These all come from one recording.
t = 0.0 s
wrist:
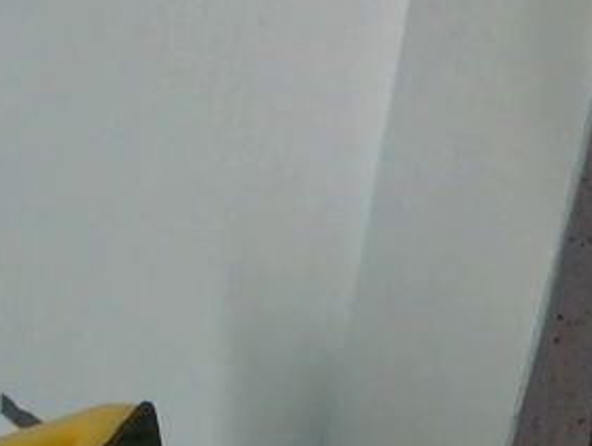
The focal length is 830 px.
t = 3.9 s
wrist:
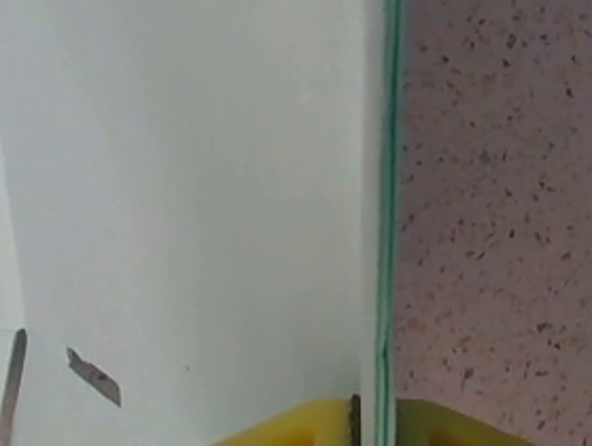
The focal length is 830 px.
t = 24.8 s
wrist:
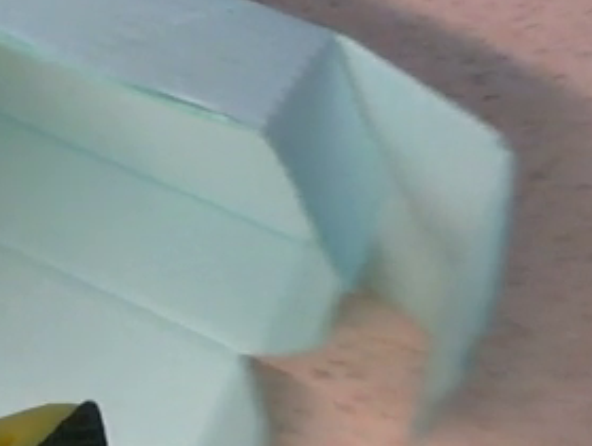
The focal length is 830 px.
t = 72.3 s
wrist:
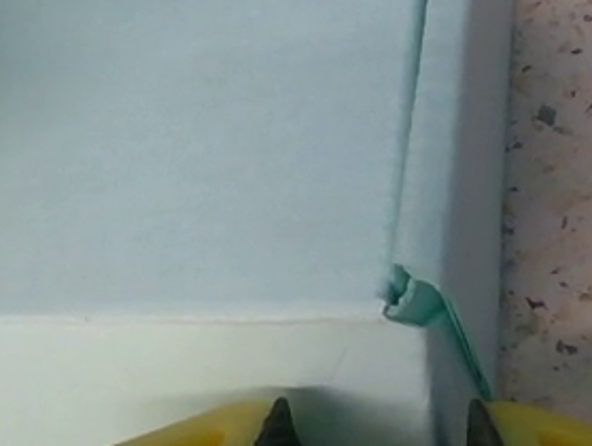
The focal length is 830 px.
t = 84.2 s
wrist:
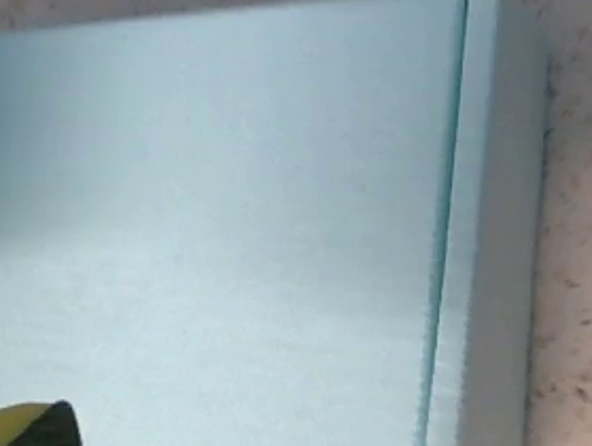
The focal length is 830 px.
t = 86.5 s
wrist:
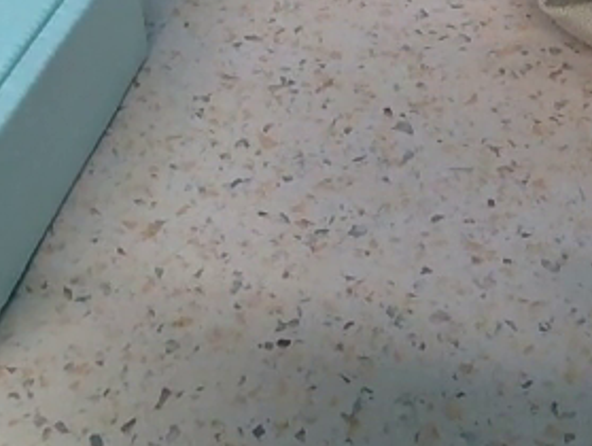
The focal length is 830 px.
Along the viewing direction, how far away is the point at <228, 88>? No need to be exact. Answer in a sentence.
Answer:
Its depth is about 232mm.
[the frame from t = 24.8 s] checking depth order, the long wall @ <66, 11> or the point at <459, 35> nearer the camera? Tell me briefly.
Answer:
The long wall @ <66, 11>.
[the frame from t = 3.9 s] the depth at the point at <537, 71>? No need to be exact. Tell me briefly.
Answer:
274mm, roughly.
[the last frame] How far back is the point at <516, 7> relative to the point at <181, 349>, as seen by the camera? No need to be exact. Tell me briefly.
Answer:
Something like 58mm.
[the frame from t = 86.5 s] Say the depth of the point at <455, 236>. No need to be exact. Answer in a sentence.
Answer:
It's about 203mm away.
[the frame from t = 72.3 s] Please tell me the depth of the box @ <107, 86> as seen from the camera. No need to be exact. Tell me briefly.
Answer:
Looks like 122mm.
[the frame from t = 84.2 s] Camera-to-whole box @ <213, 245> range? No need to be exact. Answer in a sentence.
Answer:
It's 176mm away.
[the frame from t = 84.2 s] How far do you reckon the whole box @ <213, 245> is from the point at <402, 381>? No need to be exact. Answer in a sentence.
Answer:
The distance is about 51mm.
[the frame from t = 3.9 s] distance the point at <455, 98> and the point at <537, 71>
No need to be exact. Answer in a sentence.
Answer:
My estimate is 33mm.
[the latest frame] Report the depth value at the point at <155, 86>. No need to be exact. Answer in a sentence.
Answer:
I'd estimate 234mm.
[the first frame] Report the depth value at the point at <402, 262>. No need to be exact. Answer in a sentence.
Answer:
The point at <402, 262> sits about 106mm away.
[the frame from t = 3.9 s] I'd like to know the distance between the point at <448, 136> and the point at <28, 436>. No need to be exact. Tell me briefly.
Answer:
Looks like 157mm.
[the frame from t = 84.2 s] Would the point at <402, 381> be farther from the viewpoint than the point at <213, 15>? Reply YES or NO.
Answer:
NO
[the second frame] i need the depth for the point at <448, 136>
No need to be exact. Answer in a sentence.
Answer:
Its depth is about 268mm.
